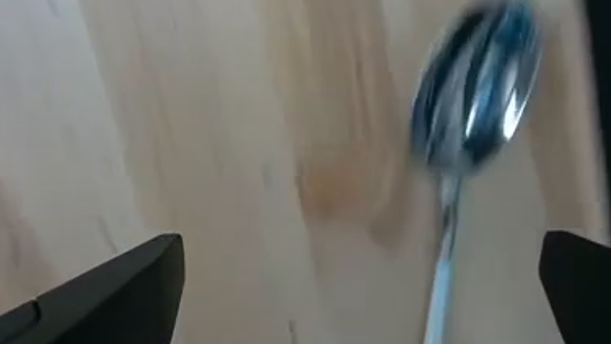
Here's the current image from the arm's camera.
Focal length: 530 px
Between point (26,274) and the small orange-handled spoon at (458,173), how far is it? Tell me briefly.
Best guess: 0.127 metres.
Could you check which is nearer to the camera, the small orange-handled spoon at (458,173) or point (52,333)? Answer in a sentence.
Point (52,333) is closer to the camera.
What distance is point (228,336) from the camera at? Tell me briefly.
0.158 metres from the camera.
For this photo, is point (26,274) or point (561,206) closer to the camera? Answer in a sentence.
The nearer one is point (26,274).
How far is point (52,333) located from point (564,211)? Tell me briefly.
Roughly 0.157 metres.
what depth is point (453,325) at
Answer in a sentence.
Its depth is about 0.170 metres.
Find the distance between point (564,211) and the camera. Tell me briefly.
Maybe 0.171 metres.
Along the viewing direction, how far away is point (196,201)? Answer in a sentence.
I'd say 0.150 metres.
